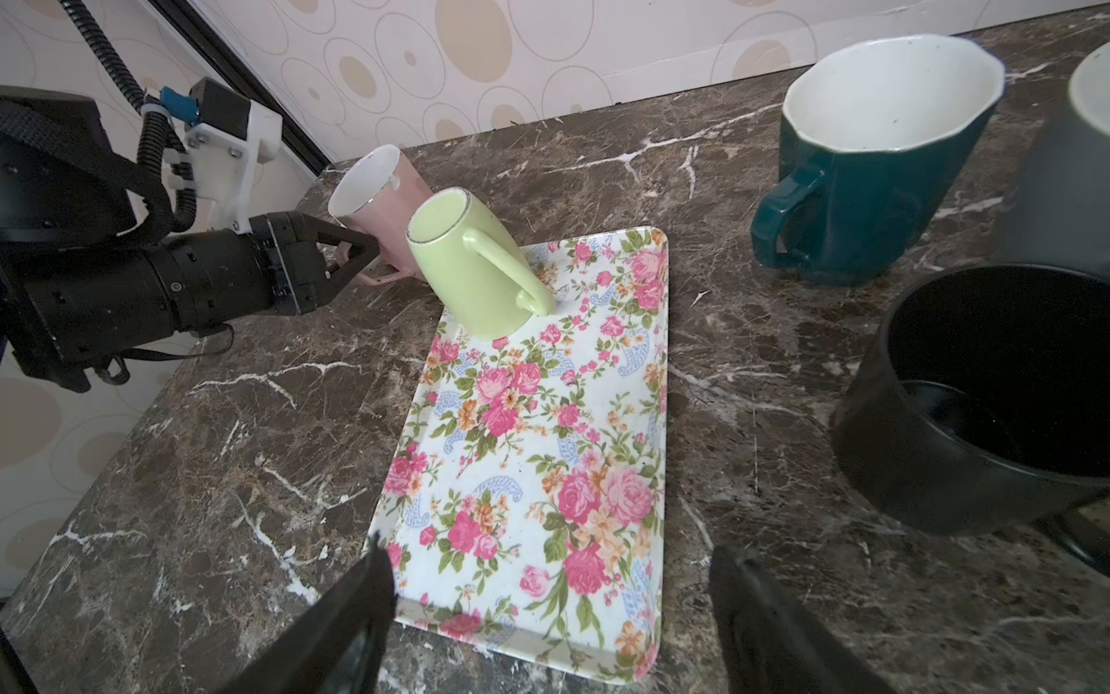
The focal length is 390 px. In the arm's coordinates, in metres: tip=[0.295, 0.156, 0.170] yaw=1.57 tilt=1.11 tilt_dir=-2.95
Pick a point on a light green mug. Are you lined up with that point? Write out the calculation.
Light green mug: pixel (475, 270)
Where the gripper would land, going straight down: (655, 604)
Gap right in the image ≈ -0.094 m
Gap up in the image ≈ 0.199 m
Image right, in the arm's axes = (cos(yaw), sin(yaw)) = (cos(1.57), sin(1.57)) = (0.001, 1.000)
Image up, in the arm's axes = (-sin(yaw), cos(yaw)) = (-1.000, 0.001)
Move = gap right * image right + gap up * image up = -0.094 * (0.001, 1.000) + 0.199 * (-1.000, 0.001) = (-0.199, -0.094) m
Goal = tip + move = (0.295, 0.156) + (-0.199, -0.094) = (0.096, 0.062) m
Length of the move = sqrt((-0.199)^2 + (-0.094)^2) = 0.220 m
Lined up (within 0.02 m)? 0.220 >= 0.02, so no
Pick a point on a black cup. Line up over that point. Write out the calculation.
Black cup: pixel (991, 409)
Where the gripper would land, going straight down: (655, 604)
Gap right in the image ≈ 0.179 m
Gap up in the image ≈ 0.074 m
Image right, in the arm's axes = (cos(yaw), sin(yaw)) = (cos(1.57), sin(1.57)) = (0.001, 1.000)
Image up, in the arm's axes = (-sin(yaw), cos(yaw)) = (-1.000, 0.001)
Move = gap right * image right + gap up * image up = 0.179 * (0.001, 1.000) + 0.074 * (-1.000, 0.001) = (-0.074, 0.179) m
Goal = tip + move = (0.295, 0.156) + (-0.074, 0.179) = (0.221, 0.335) m
Length of the move = sqrt((-0.074)^2 + 0.179^2) = 0.194 m
Lined up before the move (within 0.02 m)? 0.194 >= 0.02, so no
